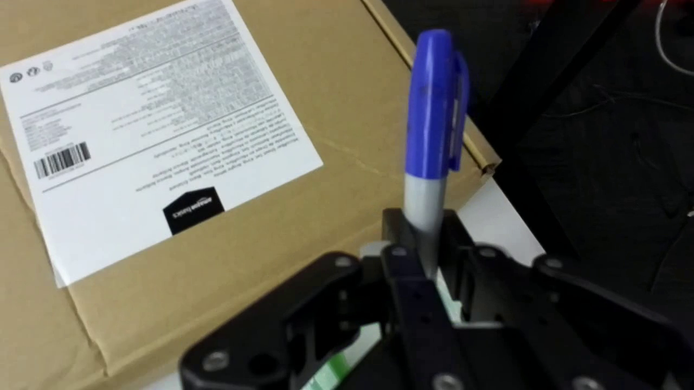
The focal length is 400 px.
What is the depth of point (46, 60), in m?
0.228
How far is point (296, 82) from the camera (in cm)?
22.7
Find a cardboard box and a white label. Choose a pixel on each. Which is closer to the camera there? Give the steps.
Cardboard box: pixel (97, 333), depth: about 17.8 cm
White label: pixel (153, 117), depth: about 21.8 cm
Depths: 17.8 < 21.8
Closer to the camera: cardboard box
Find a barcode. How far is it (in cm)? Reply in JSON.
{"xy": [73, 155], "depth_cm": 20.9}
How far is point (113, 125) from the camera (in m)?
0.215
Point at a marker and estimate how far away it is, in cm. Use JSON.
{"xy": [439, 83], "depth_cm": 13.6}
